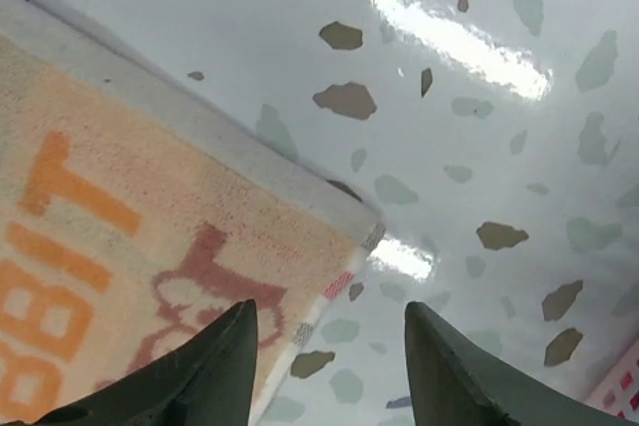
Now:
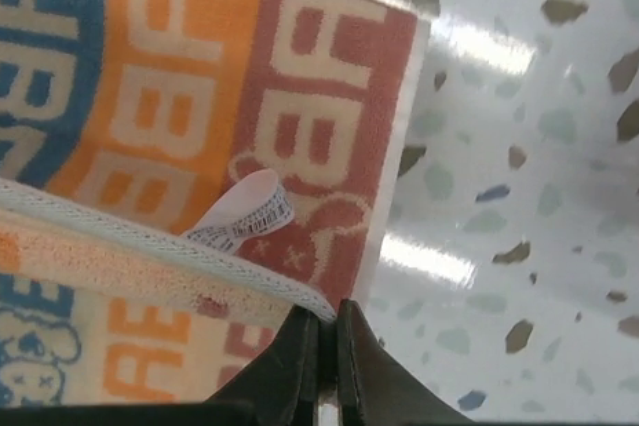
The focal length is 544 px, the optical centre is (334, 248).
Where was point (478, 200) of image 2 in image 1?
[389, 405]
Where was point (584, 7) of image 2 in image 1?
[524, 236]
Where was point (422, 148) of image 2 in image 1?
[328, 353]
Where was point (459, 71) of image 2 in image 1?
[378, 282]
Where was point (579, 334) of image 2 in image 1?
out of view
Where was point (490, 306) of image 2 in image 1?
out of view
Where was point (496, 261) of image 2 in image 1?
out of view
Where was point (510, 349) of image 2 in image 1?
out of view
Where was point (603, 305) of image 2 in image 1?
out of view
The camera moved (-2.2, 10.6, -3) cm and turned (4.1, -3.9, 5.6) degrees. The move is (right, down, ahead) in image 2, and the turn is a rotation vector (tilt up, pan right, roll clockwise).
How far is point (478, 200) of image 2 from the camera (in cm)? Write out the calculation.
Same point in image 1: (389, 405)
Lens distortion: small
Without the rotation = (389, 405) rotated by (-4.1, 3.9, -5.6) degrees = (446, 442)
Disparity in y = 442 - 200 = 242 px
Pixels from centre = 442 - 248 = 194 px
Depth = (focal length · move down - pixels from centre · move ahead) / disparity = (544 · 10.6 - 194 · (-3)) / 242 = (5766.4 - (-582)) / 242 = 6348.4 / 242 = 26.2 cm
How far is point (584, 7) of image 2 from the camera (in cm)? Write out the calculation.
Same point in image 1: (524, 236)
Lens distortion: small
Without the rotation = (524, 236) rotated by (-4.1, 3.9, -5.6) degrees = (566, 254)
Disparity in y = 254 - 7 = 247 px
Pixels from centre = 254 - 248 = 6 px
Depth = (focal length · move down - pixels from centre · move ahead) / disparity = (544 · 10.6 - 6 · (-3)) / 247 = (5766.4 - (-18)) / 247 = 5784.4 / 247 = 23.4 cm
